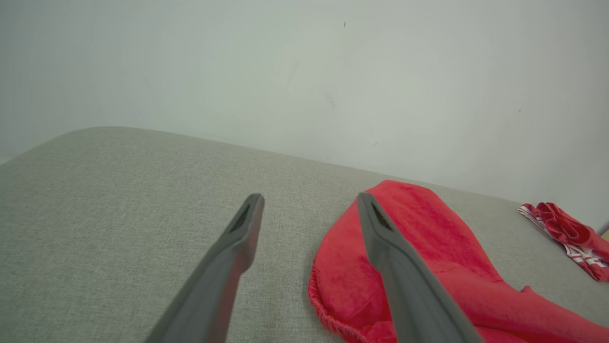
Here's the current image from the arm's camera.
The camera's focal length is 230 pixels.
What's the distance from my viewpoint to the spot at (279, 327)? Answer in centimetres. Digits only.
16.7
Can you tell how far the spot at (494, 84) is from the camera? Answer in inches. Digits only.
23.9
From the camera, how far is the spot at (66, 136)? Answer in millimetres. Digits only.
328
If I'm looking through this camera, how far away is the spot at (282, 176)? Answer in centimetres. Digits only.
34.4
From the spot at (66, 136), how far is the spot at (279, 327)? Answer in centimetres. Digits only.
41.0
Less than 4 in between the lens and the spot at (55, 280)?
no
